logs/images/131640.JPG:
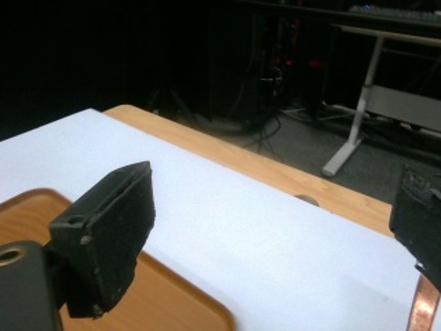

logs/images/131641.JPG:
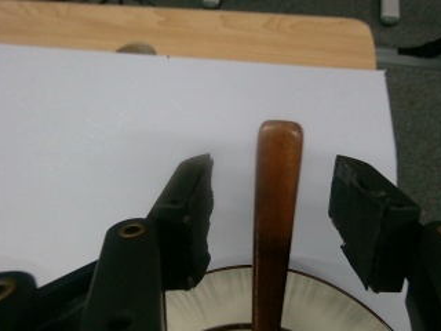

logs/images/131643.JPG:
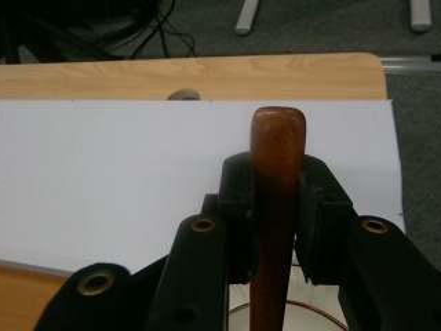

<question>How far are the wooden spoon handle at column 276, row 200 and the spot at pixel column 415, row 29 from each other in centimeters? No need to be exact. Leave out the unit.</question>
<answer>147</answer>
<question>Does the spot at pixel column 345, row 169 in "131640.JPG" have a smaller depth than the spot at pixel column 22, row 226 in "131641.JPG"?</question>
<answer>no</answer>
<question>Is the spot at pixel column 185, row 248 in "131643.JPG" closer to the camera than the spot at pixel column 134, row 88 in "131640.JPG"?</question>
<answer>yes</answer>
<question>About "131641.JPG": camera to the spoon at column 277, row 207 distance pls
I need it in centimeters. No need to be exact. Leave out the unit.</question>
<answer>9</answer>
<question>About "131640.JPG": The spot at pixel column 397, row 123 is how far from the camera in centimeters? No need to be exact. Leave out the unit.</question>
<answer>212</answer>
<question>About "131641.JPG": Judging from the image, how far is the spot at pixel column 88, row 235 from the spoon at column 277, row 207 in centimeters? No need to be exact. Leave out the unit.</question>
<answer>18</answer>
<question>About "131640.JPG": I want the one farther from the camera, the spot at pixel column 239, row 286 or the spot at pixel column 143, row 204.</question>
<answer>spot at pixel column 239, row 286</answer>
